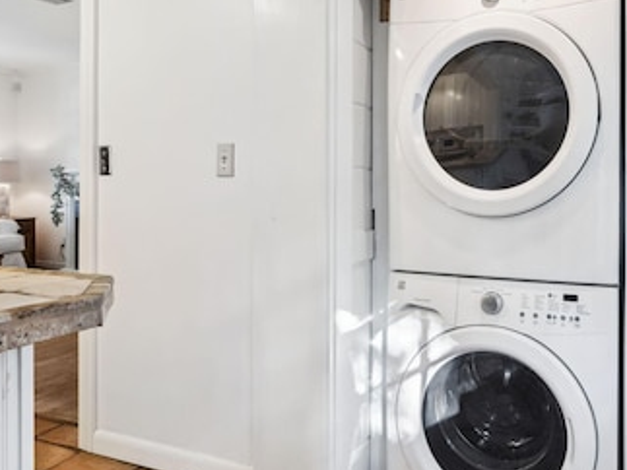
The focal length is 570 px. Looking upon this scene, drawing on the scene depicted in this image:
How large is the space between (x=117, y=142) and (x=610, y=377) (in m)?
1.84

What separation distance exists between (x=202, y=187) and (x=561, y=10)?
1307 millimetres

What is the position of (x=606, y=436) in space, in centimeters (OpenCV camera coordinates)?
(75, 51, 138)

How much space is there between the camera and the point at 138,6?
2.13 metres

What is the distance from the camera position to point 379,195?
1853mm

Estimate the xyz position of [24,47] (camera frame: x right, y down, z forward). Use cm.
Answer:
(-284, -192, 622)

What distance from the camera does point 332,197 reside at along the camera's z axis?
162 centimetres

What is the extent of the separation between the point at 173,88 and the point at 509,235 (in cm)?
129

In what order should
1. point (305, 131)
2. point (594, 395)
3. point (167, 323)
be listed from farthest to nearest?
point (167, 323), point (305, 131), point (594, 395)

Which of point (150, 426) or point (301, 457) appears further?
point (150, 426)

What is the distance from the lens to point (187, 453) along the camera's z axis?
85.8 inches

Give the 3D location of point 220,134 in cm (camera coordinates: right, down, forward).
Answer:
(-30, -35, 201)

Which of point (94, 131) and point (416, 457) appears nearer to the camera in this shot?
point (416, 457)

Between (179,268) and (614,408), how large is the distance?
1478mm

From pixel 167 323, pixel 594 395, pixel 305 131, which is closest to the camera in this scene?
pixel 594 395

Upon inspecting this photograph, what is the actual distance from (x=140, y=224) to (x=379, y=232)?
0.90 metres

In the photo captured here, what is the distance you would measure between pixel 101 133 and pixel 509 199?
5.13 feet

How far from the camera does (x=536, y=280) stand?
1.44 m

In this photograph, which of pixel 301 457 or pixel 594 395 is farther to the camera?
pixel 301 457

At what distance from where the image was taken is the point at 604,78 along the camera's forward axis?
4.31ft

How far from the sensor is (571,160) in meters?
1.34

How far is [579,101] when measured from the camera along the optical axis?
1322 mm

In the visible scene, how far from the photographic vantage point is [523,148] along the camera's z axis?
4.75 ft
